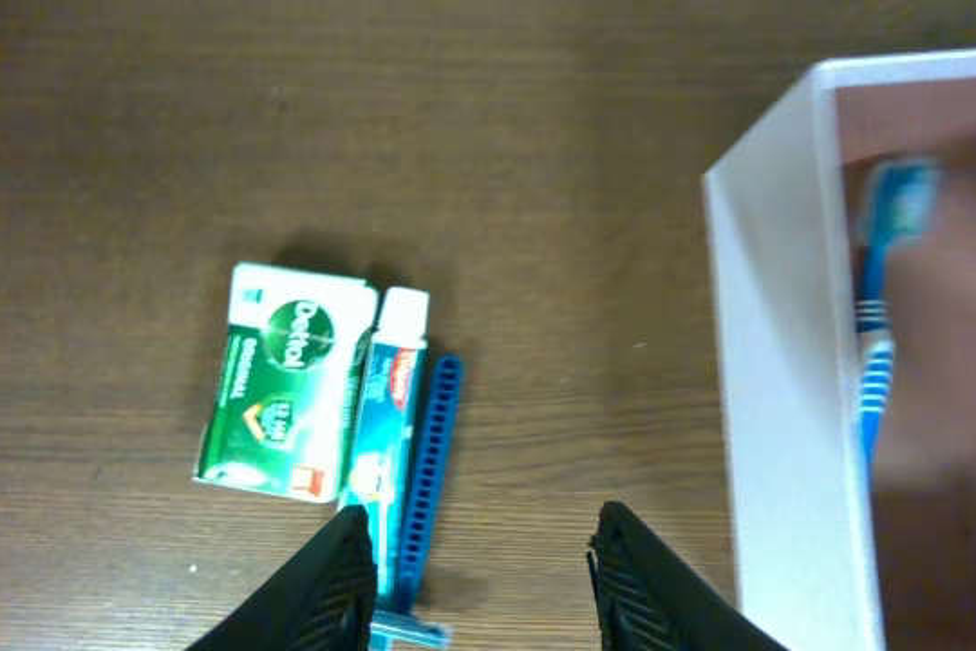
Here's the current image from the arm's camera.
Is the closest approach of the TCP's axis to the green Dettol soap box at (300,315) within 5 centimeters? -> no
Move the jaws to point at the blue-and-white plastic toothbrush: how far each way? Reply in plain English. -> You point straight at the blue-and-white plastic toothbrush after moving 17.1 centimeters right and 2.1 centimeters up.
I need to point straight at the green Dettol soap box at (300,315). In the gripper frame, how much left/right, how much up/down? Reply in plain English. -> The alignment correction needed for the green Dettol soap box at (300,315) in the gripper's frame is 7.2 centimeters left and 2.4 centimeters down.
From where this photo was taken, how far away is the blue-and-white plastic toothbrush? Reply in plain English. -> The depth of the blue-and-white plastic toothbrush is 23.9 centimeters.
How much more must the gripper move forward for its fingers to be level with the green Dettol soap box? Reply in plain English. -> Depth-wise, along the approach, the green Dettol soap box lies in front of the fingers by 13.5 centimeters.
